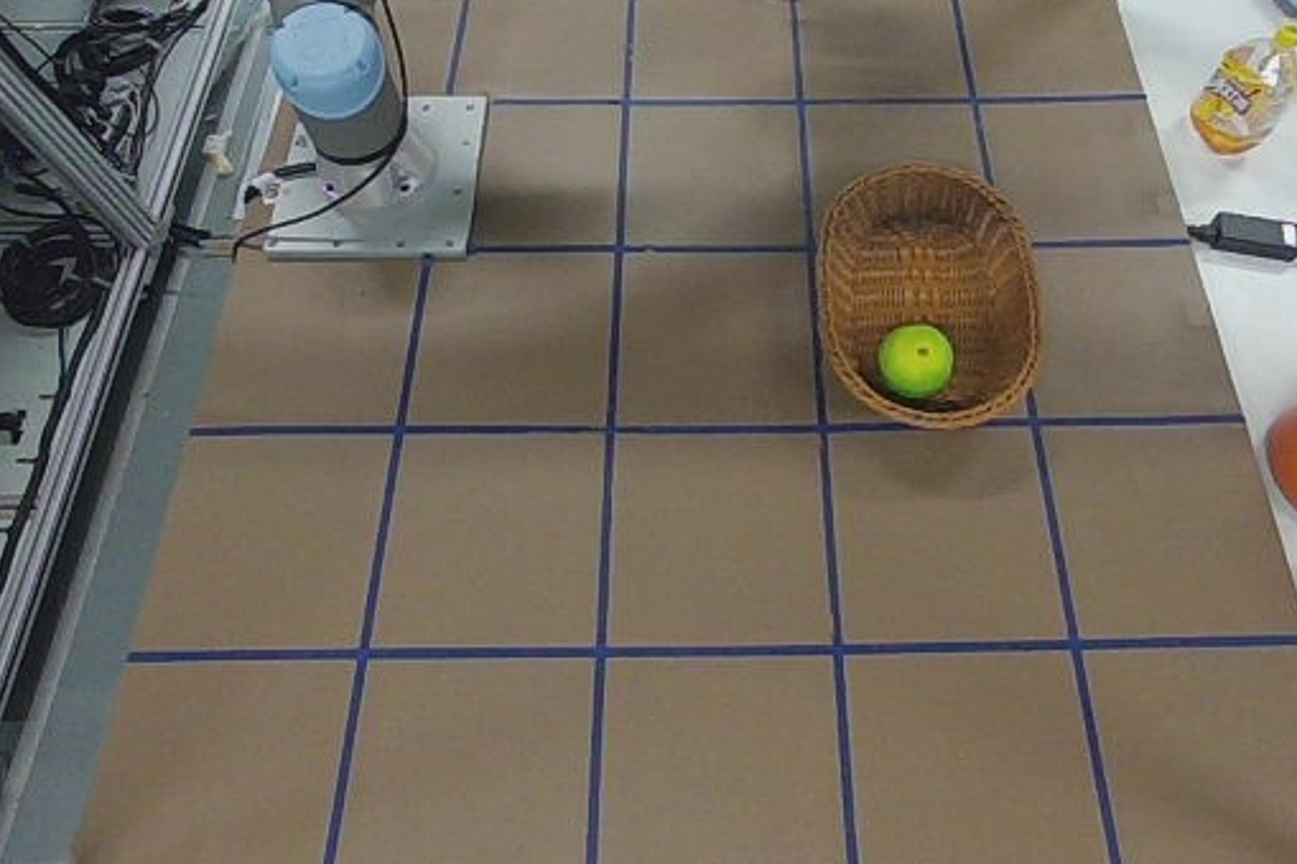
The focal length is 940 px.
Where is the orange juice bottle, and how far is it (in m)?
(1247, 90), 1.261 m
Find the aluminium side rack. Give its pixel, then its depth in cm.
(77, 26), 226.1 cm
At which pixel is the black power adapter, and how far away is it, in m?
(1226, 230), 1.260 m
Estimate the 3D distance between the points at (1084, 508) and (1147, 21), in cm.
85.3
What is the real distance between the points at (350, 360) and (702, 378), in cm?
41.5
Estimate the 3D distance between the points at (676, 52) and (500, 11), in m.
0.274
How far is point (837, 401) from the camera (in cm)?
107.6
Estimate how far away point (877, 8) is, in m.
1.404
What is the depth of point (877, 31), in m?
1.377
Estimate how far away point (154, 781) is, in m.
0.888
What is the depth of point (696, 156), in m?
1.255
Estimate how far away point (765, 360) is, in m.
1.105
